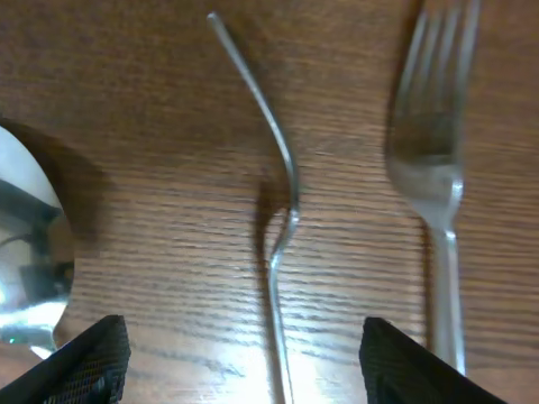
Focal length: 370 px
- If the goal is to move the gripper away from the fork located at 425,167, is the correct sideways direction left or right?
= left
- After a forward step of 2 centimeters, would the gripper's fingertips sit short of the fork located at 425,167? Reply YES or NO.
= YES
